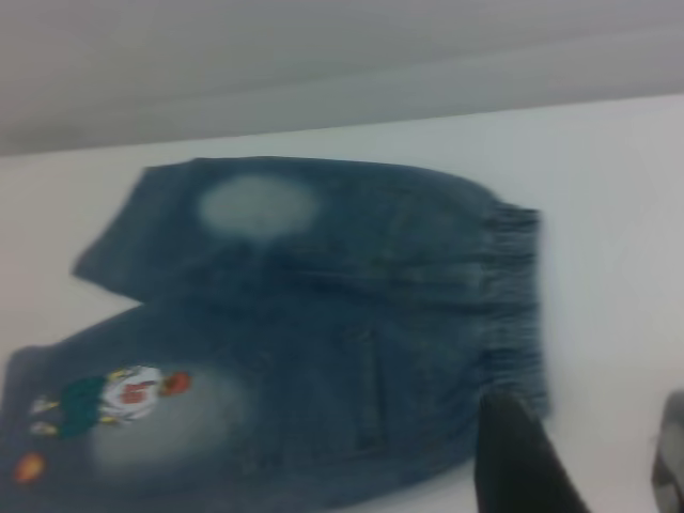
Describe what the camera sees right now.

A pair of dark blue denim pants is laid out on a pale flat surface, with the waist end toward the right. There are faded patches on the legs and a colorful cartoon-like design on the lower one. Dark gripper parts show at the bottom right, and the image is a bit blurry.

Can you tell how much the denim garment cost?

No, the price can't be told from the photo.

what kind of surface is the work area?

a flat, whitish surface

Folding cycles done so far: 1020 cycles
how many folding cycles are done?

1020 cycles

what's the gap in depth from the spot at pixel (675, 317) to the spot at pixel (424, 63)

~25.5 cm

